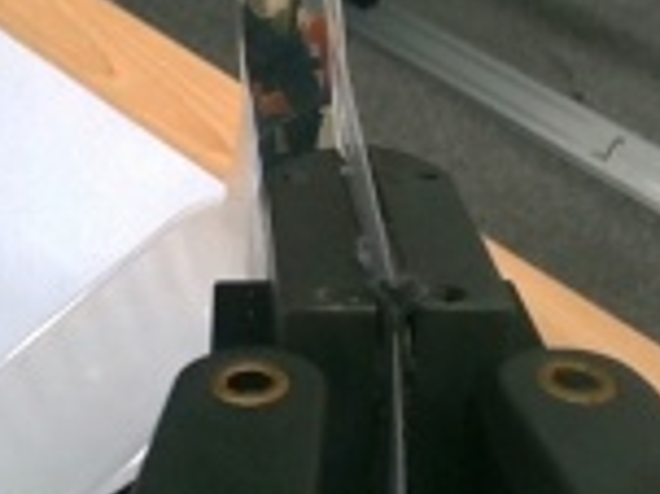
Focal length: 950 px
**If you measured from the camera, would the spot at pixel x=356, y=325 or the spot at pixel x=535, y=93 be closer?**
The spot at pixel x=356, y=325.

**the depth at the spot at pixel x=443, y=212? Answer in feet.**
Around 0.3 ft.

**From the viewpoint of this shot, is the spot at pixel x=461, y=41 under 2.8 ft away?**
No.

